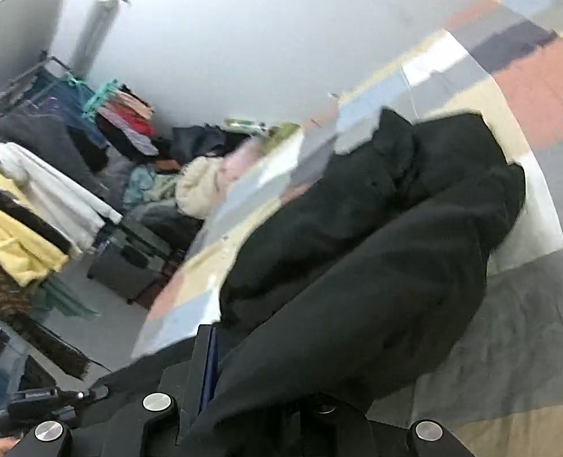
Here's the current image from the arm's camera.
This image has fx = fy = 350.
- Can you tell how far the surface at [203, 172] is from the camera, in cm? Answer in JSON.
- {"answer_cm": 216.1}
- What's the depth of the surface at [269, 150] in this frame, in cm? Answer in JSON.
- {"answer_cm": 204.1}
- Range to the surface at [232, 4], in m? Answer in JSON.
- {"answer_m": 1.699}
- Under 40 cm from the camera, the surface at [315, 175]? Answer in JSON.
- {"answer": false}
